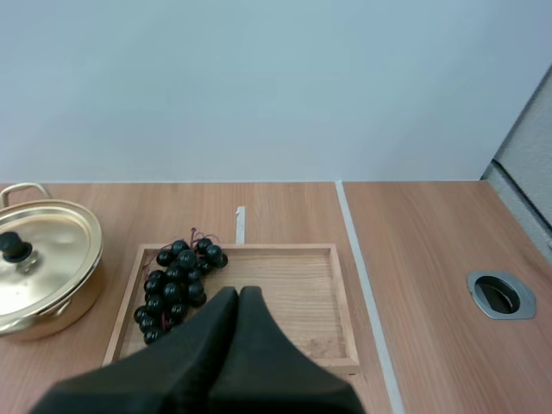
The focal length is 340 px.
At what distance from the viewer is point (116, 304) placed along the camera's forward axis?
40.6 centimetres

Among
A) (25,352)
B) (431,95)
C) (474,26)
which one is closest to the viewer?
(25,352)

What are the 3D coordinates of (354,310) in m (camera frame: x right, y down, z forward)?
(0.092, 0.124, 0.409)

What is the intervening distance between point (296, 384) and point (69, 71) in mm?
495

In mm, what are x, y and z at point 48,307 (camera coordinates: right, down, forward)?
(-226, 95, 324)

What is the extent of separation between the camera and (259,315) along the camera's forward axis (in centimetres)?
9.3

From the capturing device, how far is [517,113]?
0.491 meters

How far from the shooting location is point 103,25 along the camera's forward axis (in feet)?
1.242

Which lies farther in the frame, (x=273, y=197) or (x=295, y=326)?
(x=273, y=197)

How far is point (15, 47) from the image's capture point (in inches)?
15.46

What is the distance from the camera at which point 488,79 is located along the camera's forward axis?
45.0 centimetres

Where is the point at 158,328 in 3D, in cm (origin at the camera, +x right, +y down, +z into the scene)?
(-12.3, 11.9, 33.5)

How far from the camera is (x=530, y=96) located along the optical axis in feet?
1.548

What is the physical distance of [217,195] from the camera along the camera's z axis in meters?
0.543

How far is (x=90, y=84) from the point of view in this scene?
0.432 meters

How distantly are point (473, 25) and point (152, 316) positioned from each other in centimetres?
49.8

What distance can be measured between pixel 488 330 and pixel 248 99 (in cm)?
42.1

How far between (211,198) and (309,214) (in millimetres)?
158

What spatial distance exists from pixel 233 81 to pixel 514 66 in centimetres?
37.2

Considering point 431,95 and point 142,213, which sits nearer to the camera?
point 431,95

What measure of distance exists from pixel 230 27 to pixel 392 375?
43.2 cm

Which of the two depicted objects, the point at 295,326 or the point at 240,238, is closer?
the point at 295,326

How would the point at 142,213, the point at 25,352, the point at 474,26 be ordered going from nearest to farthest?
1. the point at 25,352
2. the point at 474,26
3. the point at 142,213
